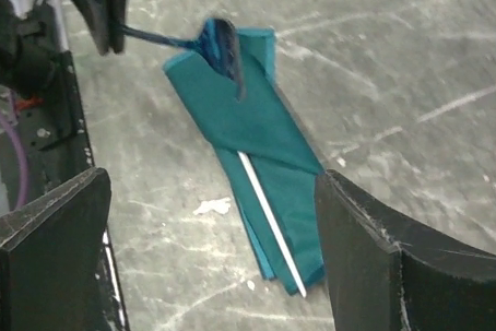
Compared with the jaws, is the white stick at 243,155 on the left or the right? Right, I think.
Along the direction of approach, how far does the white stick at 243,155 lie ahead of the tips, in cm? 18.4 centimeters forward.
